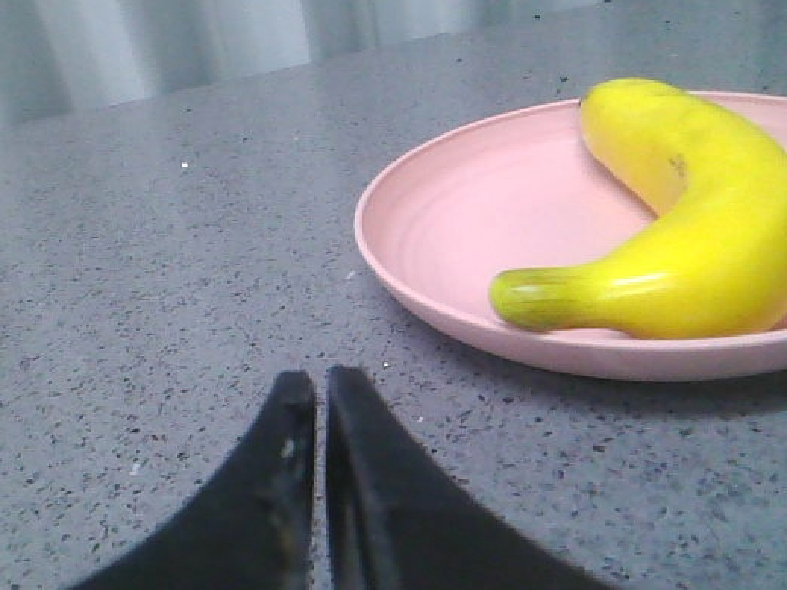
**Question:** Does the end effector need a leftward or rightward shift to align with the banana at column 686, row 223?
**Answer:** Right.

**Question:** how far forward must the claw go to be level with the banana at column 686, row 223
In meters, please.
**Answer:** About 0.103 m.

